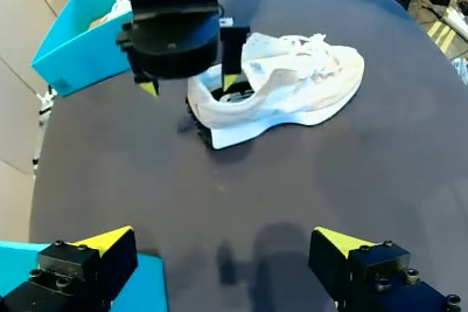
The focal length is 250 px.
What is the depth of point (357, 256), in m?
0.072
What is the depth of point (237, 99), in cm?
36.5
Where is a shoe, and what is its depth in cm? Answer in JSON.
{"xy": [293, 85], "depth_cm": 30.3}
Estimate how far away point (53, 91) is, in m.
1.860
